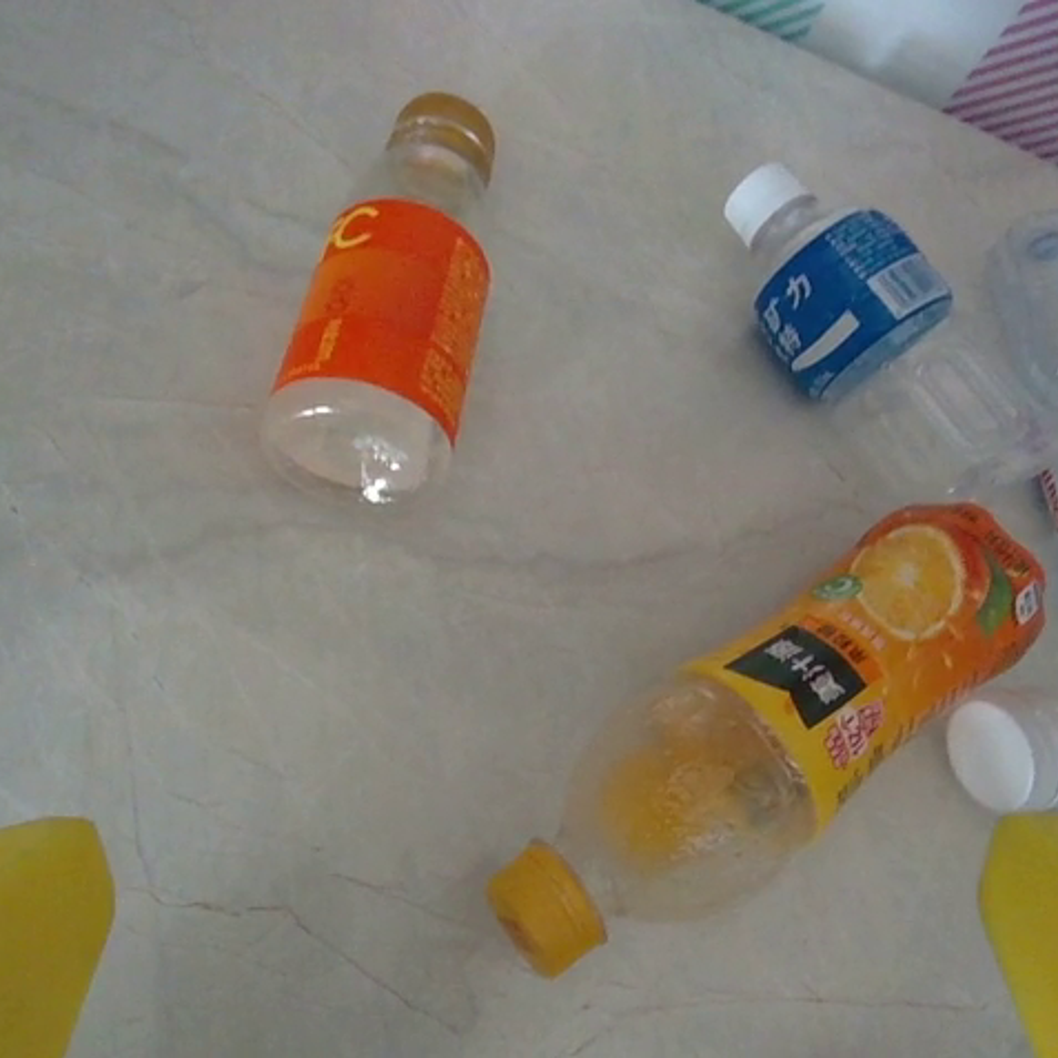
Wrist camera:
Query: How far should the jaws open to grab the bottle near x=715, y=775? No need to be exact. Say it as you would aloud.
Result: fifty-six millimetres
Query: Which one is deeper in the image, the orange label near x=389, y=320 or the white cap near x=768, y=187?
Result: the white cap
